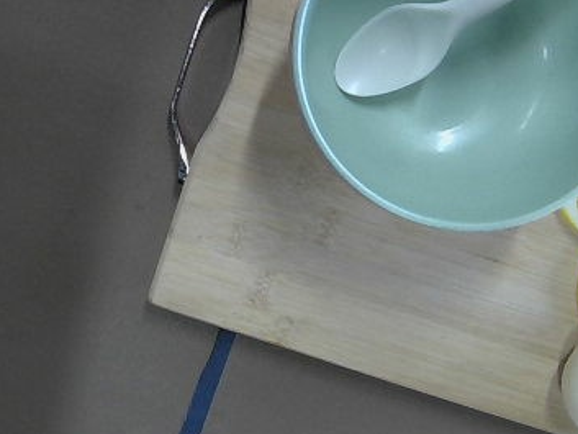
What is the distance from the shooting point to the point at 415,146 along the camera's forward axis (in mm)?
346

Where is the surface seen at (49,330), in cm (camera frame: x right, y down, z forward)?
(-11.7, 5.5, 36.8)

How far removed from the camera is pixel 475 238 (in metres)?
0.38

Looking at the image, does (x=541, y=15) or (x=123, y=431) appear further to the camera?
(x=123, y=431)

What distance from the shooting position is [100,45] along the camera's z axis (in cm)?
35.5

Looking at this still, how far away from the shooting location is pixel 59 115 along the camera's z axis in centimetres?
35.7

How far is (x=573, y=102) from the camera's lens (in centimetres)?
32.6

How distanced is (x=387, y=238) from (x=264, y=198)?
0.206 feet

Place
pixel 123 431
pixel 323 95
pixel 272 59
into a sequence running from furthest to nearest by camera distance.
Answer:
pixel 123 431 → pixel 272 59 → pixel 323 95

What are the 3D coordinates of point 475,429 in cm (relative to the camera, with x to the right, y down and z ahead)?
(9.3, 10.7, 39.8)

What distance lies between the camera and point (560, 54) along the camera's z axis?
0.33 m

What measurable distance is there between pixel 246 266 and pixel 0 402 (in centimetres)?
13.9

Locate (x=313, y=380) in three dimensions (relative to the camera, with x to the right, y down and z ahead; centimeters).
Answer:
(1.2, 8.1, 38.6)

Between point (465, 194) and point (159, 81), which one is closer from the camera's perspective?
point (465, 194)

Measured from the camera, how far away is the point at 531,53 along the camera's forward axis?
1.108 feet

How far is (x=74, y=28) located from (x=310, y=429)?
230 mm

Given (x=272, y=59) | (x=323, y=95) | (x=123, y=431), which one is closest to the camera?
(x=323, y=95)

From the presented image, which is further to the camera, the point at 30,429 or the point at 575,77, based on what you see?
the point at 30,429

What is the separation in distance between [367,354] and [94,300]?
13.7 centimetres

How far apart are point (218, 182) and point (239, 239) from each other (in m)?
0.03

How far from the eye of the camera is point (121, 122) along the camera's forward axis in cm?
36.0

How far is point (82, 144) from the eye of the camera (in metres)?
0.36

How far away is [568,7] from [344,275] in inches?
6.14
